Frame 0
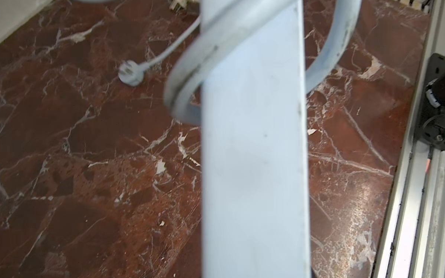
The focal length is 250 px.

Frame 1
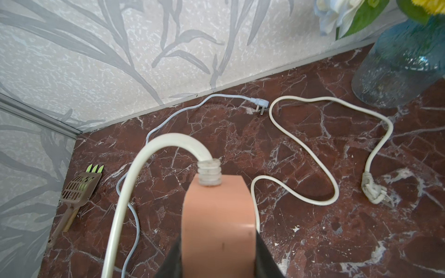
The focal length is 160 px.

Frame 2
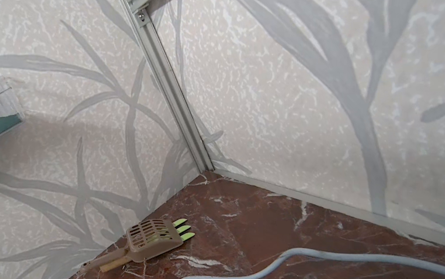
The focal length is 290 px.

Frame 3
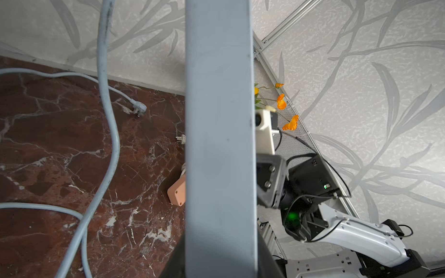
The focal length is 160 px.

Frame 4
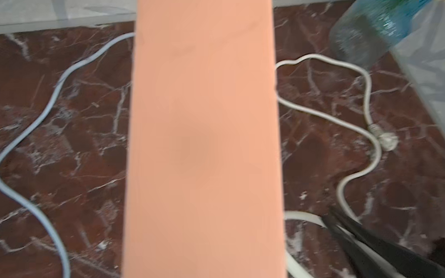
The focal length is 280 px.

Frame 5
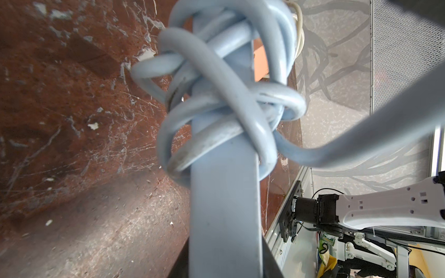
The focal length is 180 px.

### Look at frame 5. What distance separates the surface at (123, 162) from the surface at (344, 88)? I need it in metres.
0.728 meters.

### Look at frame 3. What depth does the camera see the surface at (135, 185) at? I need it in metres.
0.410 meters.

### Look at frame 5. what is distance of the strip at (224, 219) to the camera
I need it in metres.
0.063 meters.

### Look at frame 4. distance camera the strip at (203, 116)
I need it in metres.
0.056 meters.

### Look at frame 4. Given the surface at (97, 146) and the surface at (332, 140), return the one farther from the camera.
The surface at (332, 140).

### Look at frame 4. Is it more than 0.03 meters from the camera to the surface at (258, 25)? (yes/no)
Yes.

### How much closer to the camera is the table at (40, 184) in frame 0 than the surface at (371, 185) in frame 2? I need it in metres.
0.073 meters.

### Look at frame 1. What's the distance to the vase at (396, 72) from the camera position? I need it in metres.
0.302 meters.

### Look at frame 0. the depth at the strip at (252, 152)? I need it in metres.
0.062 meters.

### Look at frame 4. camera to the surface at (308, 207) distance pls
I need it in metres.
0.512 meters.

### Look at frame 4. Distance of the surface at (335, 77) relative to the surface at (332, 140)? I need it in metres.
0.150 meters.

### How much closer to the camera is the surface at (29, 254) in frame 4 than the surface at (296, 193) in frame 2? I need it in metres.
0.189 meters.

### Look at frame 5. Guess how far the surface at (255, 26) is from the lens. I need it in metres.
0.066 meters.

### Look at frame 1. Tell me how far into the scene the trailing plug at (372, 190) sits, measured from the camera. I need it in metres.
0.295 meters.

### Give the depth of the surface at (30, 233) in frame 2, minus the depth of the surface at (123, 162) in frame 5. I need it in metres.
0.386 meters.

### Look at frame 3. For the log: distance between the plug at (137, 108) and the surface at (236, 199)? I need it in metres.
0.530 meters.

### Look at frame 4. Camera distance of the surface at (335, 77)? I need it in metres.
0.635 meters.

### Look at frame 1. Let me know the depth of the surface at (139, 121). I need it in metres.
0.564 meters.

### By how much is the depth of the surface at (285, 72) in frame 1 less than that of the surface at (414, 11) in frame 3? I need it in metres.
0.079 meters.

